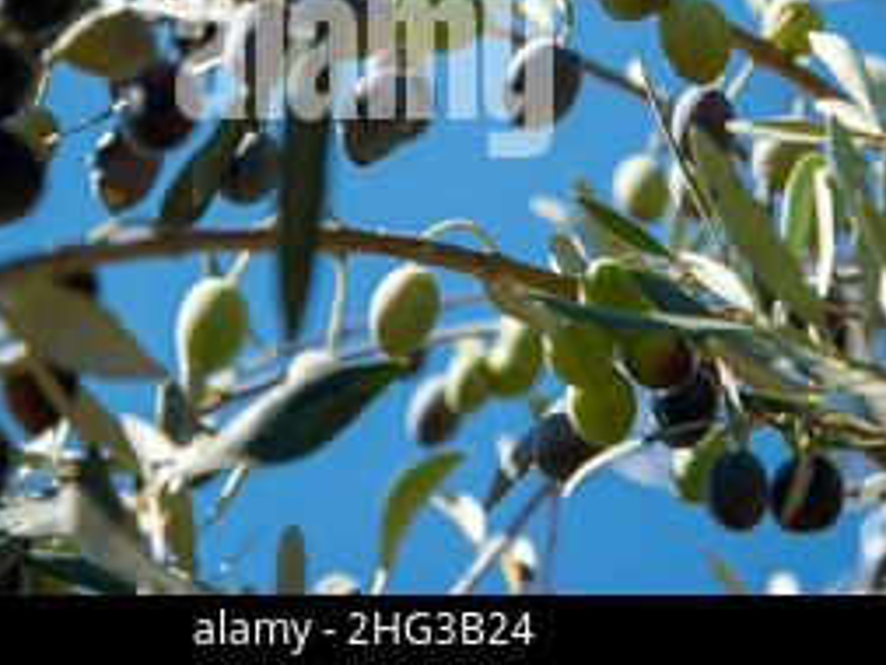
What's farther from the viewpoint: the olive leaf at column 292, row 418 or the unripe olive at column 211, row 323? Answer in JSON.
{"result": "unripe olive"}
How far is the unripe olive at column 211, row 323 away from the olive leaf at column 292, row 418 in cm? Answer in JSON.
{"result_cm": 12}
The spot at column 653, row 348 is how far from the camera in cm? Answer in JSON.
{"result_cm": 75}
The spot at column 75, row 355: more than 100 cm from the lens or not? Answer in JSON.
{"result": false}
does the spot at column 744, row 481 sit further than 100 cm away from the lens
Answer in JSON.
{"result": false}
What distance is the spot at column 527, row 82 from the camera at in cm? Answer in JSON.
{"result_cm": 80}
